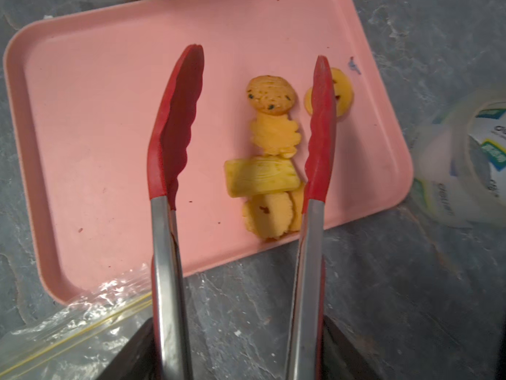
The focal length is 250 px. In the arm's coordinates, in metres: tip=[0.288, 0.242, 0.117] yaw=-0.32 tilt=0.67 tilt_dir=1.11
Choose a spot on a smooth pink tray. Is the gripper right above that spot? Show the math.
Smooth pink tray: pixel (87, 64)
Spot straight below the gripper: (226, 291)
Error right in the image ≈ -0.123 m
Error up in the image ≈ 0.176 m
Image right, in the arm's axes = (cos(yaw), sin(yaw)) = (cos(-0.32), sin(-0.32)) = (0.949, -0.315)
Image up, in the arm's axes = (-sin(yaw), cos(yaw)) = (0.315, 0.949)
Move = error right × image right + error up × image up = -0.123 × (0.949, -0.315) + 0.176 × (0.315, 0.949) = (-0.061, 0.206) m
Target = tip + move = (0.288, 0.242) + (-0.061, 0.206) = (0.227, 0.448) m
Length of the move = √((-0.061)² + 0.206²) = 0.215 m
Lined up (within 0.02 m)? 0.215 ≥ 0.02, so no
